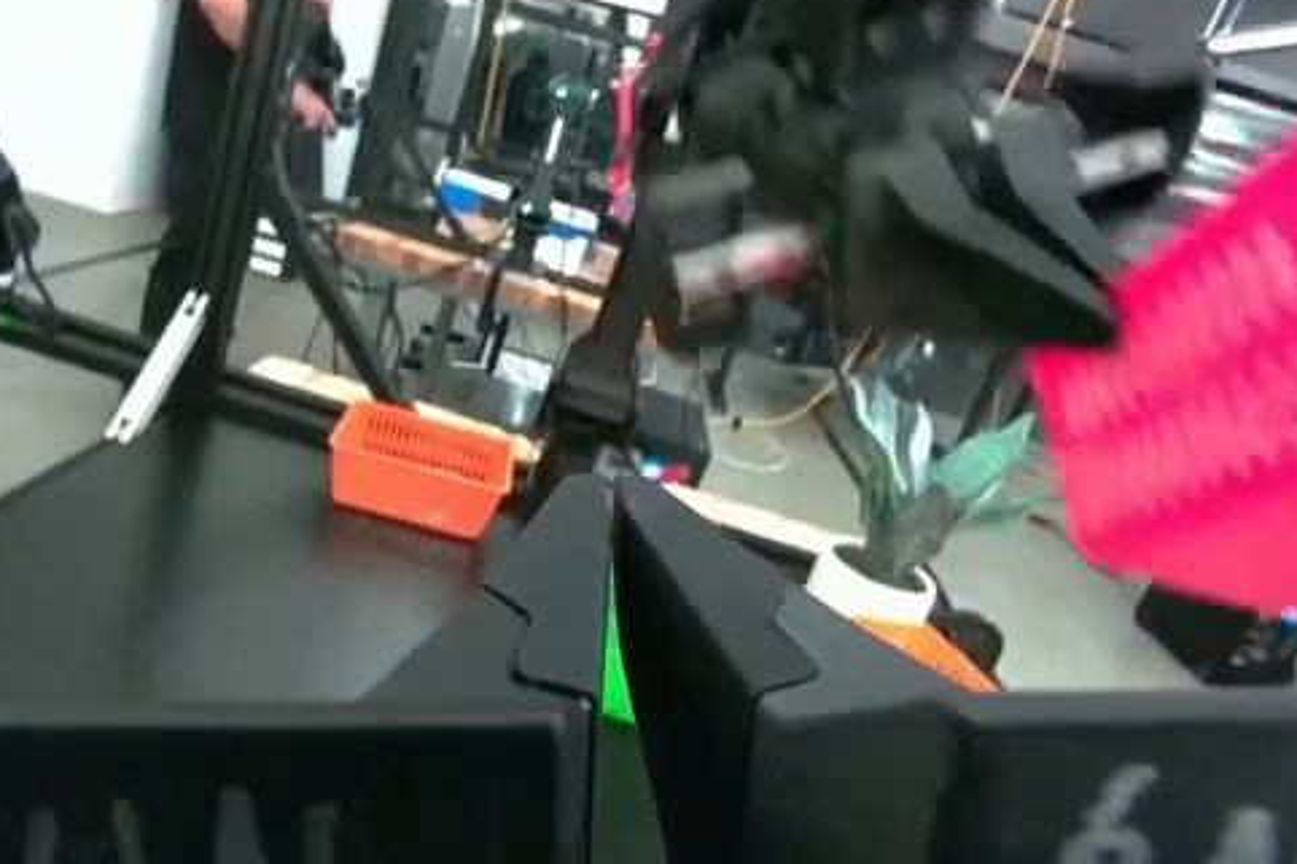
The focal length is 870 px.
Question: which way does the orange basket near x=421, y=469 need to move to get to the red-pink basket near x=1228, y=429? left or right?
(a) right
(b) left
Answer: (a) right

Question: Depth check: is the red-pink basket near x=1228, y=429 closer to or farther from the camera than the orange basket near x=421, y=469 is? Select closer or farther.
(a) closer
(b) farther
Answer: (a) closer

